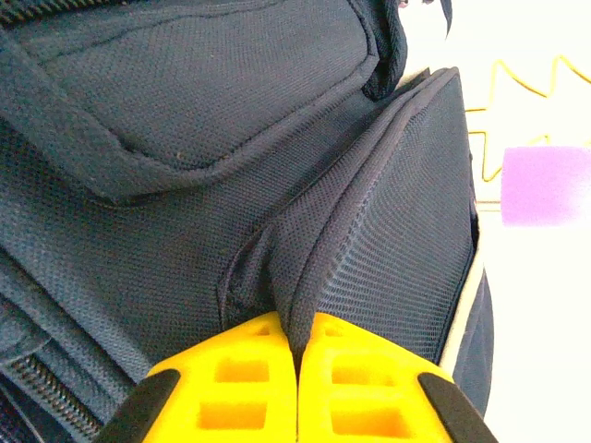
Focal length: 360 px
For this image, determine the depth of the surface at (114,360). Measure in mm.
84 millimetres
Straight-line distance, the surface at (500,115) to the surface at (343,173)? Measure in mm.
386 millimetres
The surface at (56,172) is how far from the camera? Measure in mm.
70 millimetres
is the surface at (500,115) further away than 300 millimetres from cam
Return a boolean.
true
From the camera, how far is the surface at (80,138)? Measure in mm.
68 millimetres
Tell me how far into the scene the surface at (149,111) sits, measured from the camera. Measure in mm.
80 millimetres
